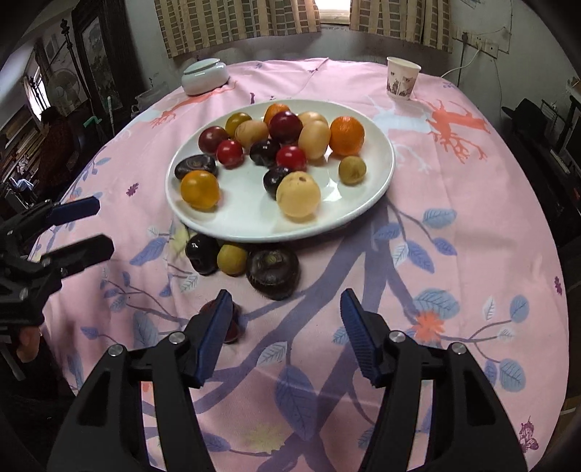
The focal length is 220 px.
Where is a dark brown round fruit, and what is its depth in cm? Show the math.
Position in the image: (273, 269)
Edge pixels: (247, 275), (299, 273)
Apparent size = √((299 - 247)² + (275 - 273)²) = 52 px
Actual size ≈ 3.9 cm
Depth = focal length · actual size / apparent size = 220 · 3.9 / 52 = 16.5 cm
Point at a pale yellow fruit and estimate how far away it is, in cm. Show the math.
Position in the image: (299, 192)
Edge pixels: (285, 177), (311, 213)
Apparent size = √((311 - 285)² + (213 - 177)²) = 44 px
Actual size ≈ 3.8 cm
Depth = focal length · actual size / apparent size = 220 · 3.8 / 44 = 19.0 cm
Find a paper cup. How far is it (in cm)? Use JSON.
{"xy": [402, 72], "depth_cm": 29.4}
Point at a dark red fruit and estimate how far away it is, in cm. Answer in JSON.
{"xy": [285, 126], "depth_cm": 22.3}
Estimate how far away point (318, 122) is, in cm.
21.3
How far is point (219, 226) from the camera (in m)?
0.20
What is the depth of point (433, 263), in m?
0.16
